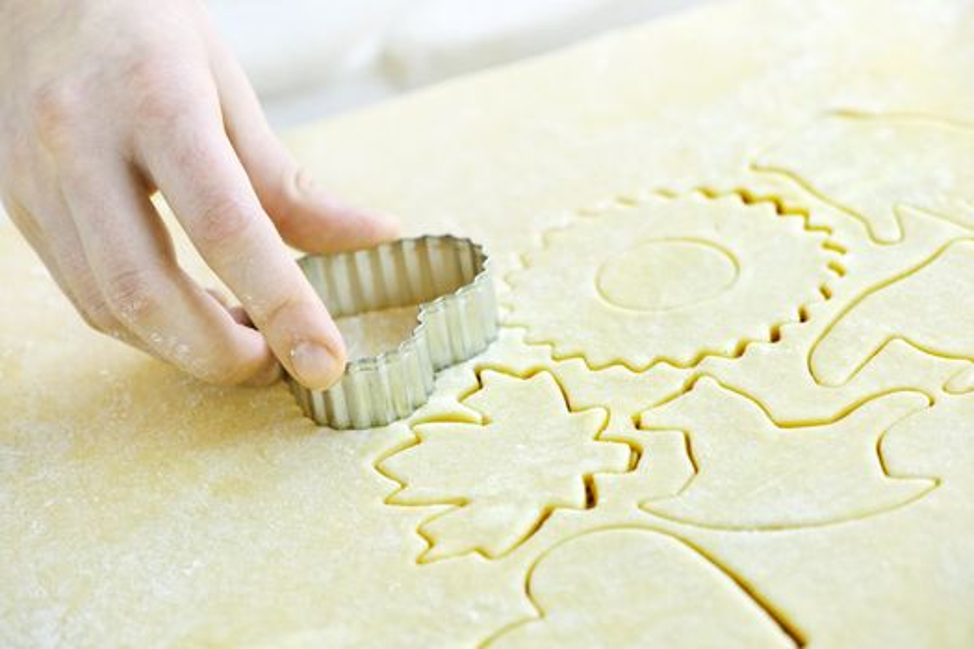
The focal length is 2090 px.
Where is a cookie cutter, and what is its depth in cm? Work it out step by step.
Position in the image: (431, 338)
Endpoints: (323, 423), (466, 240)
Size in pixels = sqrt((466 - 323)^2 + (423 - 240)^2) = 232 px
Actual size: about 5.7 cm
Depth = focal length * actual size / size in pixels = 2090 * 5.7 / 232 = 51.3 cm
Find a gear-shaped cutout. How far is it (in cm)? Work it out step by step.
Position in the image: (670, 279)
Endpoints: (511, 305), (837, 256)
Size in pixels = sqrt((837 - 511)^2 + (305 - 256)^2) = 330 px
Actual size: about 8.4 cm
Depth = focal length * actual size / size in pixels = 2090 * 8.4 / 330 = 53.2 cm
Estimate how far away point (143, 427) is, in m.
0.510
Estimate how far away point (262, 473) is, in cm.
48.6
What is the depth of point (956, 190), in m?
0.551
